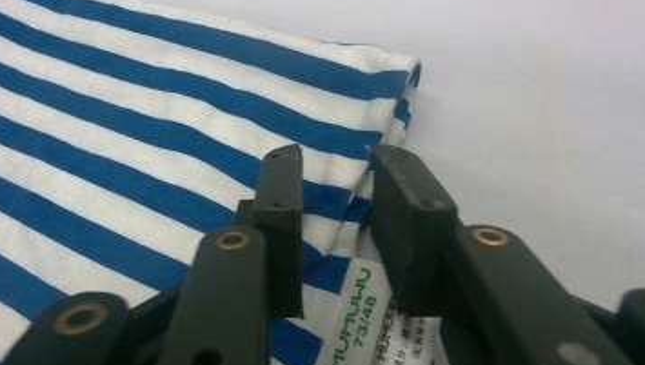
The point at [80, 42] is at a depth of 15 cm.
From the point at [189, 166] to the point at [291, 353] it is 6 cm.
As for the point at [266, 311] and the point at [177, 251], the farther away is the point at [177, 251].
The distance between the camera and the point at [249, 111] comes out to 12 cm.
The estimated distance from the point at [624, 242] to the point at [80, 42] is 19 cm.
